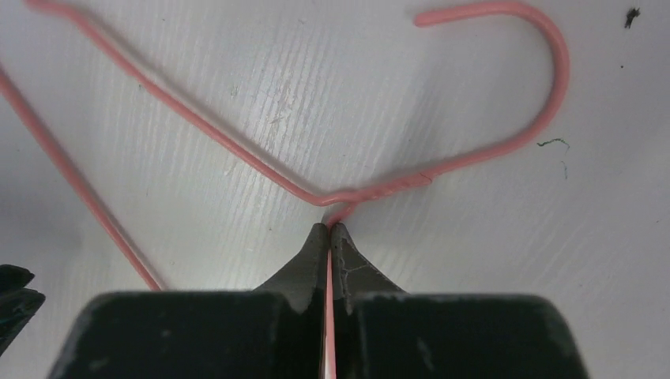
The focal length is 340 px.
Between the surface at 208,230 and the surface at 385,122, the one lying at greater depth is the surface at 208,230.
The distance between the lens and the surface at 176,103 is 146 millimeters.
In camera coordinates, the surface at 25,264 has a depth of 195 millimeters.
In this photo, of the surface at 270,106 and the surface at 71,287, the more distant one is the surface at 71,287.
From the viewpoint of this photo, the surface at 329,157 is 142 millimeters away.
distance from the surface at 176,103 to the surface at 270,106 is roughly 42 millimeters
